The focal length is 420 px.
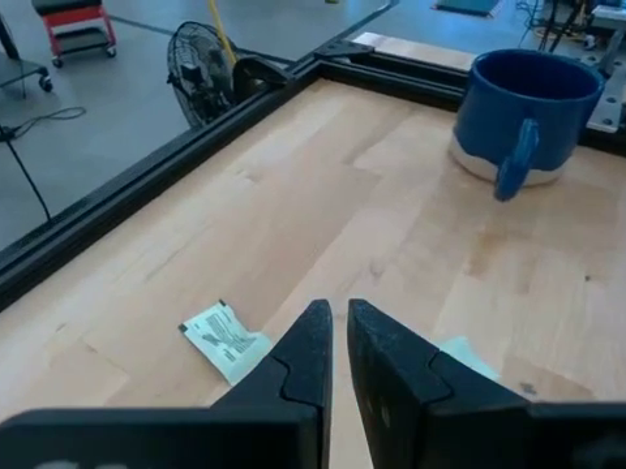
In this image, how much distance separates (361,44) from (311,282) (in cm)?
40.0

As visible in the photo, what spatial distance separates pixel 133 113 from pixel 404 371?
2.47m

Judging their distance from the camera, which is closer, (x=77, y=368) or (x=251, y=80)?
(x=77, y=368)

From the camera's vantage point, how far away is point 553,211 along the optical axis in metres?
0.36

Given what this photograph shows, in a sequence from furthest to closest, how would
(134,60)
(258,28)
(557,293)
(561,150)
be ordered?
(258,28), (134,60), (561,150), (557,293)

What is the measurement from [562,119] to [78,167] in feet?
6.60

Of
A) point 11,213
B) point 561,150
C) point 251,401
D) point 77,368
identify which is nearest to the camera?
point 251,401

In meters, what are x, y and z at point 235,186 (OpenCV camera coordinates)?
(-0.071, -0.043, 0.382)

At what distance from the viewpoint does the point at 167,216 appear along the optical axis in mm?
351

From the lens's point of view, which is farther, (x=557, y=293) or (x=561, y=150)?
(x=561, y=150)

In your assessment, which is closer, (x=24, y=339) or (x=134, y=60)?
(x=24, y=339)

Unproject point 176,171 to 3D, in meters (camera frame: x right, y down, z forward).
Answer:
(-0.126, -0.058, 0.386)

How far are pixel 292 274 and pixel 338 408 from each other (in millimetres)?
103

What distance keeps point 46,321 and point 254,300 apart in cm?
14.0

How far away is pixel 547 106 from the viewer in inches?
12.68

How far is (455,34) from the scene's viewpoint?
10.116ft

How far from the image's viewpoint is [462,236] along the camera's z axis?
33.9 cm

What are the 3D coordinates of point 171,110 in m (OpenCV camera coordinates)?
(-0.772, -0.677, 2.270)

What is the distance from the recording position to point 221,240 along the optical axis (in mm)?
331

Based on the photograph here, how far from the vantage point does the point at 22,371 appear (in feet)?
0.81

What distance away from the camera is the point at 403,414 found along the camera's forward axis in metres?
0.07

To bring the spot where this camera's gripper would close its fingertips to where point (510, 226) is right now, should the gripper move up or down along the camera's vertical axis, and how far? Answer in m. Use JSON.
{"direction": "up", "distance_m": 0.027}

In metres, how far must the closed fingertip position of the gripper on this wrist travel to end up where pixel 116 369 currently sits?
0.20

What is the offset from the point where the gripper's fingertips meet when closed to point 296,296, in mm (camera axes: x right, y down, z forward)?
(-18, 23, 184)

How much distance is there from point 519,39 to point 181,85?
97.47 inches

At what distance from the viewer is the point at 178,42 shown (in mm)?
1598

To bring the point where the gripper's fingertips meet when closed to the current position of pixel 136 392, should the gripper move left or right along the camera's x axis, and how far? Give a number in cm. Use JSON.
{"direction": "left", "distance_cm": 10.9}
